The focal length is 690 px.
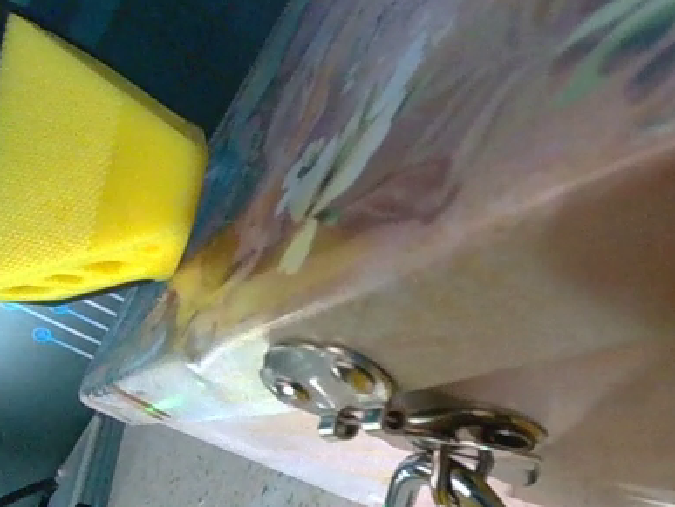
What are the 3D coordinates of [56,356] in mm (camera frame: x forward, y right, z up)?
(728, -284, -106)

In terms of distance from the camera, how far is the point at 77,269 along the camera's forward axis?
0.440 feet

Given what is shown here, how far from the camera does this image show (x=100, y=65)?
0.146 metres

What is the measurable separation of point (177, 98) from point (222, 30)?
0.074 m

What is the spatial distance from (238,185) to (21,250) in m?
0.042

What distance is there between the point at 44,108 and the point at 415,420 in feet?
0.316

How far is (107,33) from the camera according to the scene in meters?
0.636

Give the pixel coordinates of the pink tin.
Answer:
(651, 67)

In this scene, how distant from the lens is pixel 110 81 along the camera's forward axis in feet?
0.436

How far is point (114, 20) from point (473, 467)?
24.64 inches

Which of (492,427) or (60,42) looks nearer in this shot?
(492,427)

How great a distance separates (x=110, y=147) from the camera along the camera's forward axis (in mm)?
128

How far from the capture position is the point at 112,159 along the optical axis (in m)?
0.127

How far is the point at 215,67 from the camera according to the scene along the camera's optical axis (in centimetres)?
65.7

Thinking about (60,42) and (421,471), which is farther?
(60,42)

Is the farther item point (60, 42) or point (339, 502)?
point (339, 502)

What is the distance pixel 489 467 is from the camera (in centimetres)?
8.7

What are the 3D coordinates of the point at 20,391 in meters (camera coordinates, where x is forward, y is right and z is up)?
(0.735, -0.324, -0.143)
